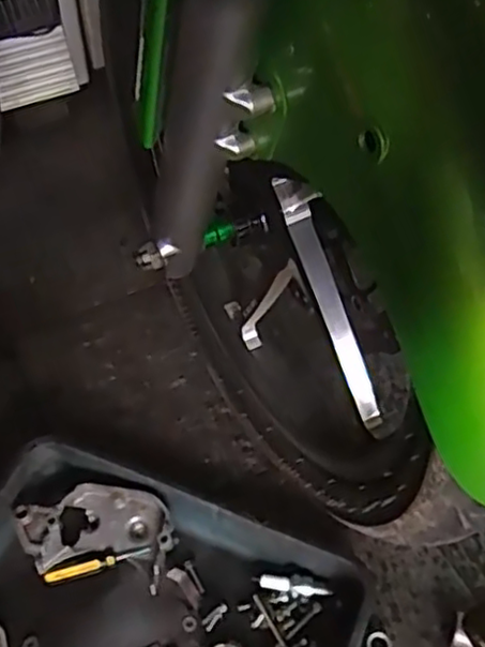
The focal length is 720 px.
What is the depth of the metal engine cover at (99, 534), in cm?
68.1
